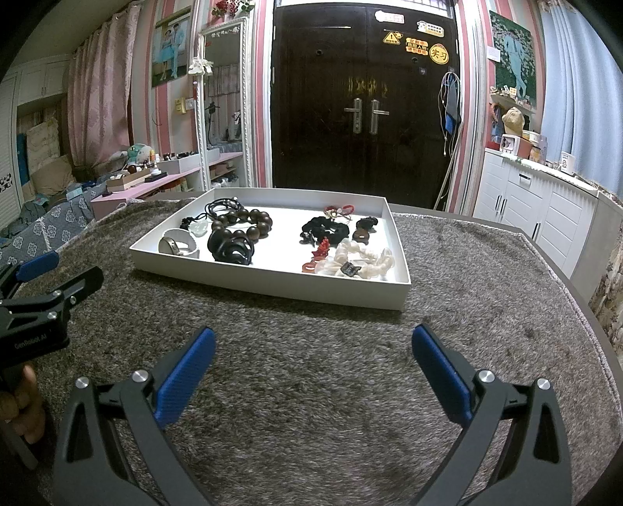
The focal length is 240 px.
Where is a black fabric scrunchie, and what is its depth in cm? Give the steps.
Position in the image: (319, 227)
Opposite edges: (302, 230), (349, 231)
Size in the image = sqrt((349 - 302)^2 + (231 - 230)^2) = 47 px
Actual size ≈ 6.6 cm
Distance = focal length * actual size / size in the image = 240 * 6.6 / 47 = 33.7 cm
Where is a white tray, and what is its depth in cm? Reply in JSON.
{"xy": [280, 257], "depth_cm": 29.5}
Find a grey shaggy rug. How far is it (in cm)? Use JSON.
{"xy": [314, 404], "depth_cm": 14.0}
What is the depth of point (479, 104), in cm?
104.6
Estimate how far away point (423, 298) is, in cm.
23.4
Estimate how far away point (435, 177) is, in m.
1.630
